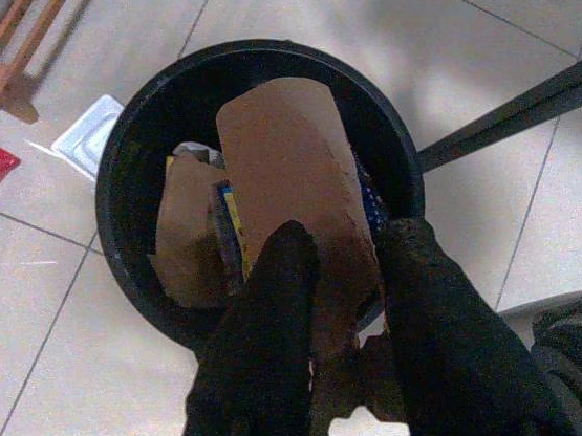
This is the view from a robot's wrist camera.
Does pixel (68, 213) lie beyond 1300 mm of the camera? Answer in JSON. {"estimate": false}
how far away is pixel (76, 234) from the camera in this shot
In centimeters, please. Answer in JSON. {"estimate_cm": 52.5}
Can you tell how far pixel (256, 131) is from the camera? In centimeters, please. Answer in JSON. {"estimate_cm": 12.7}
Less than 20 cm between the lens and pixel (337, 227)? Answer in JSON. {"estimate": true}
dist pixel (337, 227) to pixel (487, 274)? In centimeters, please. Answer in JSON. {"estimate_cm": 54.0}
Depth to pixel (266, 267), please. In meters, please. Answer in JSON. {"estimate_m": 0.080}
